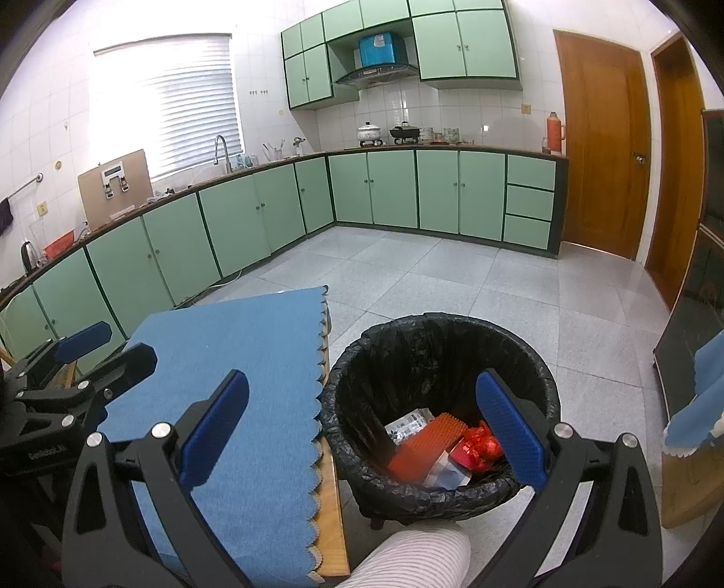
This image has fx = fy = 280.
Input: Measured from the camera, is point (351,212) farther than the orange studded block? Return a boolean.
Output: true
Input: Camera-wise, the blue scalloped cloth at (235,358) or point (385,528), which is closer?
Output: blue scalloped cloth at (235,358)
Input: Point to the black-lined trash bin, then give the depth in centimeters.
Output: (362,362), 45.7 centimetres
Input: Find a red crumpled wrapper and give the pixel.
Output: (482,446)
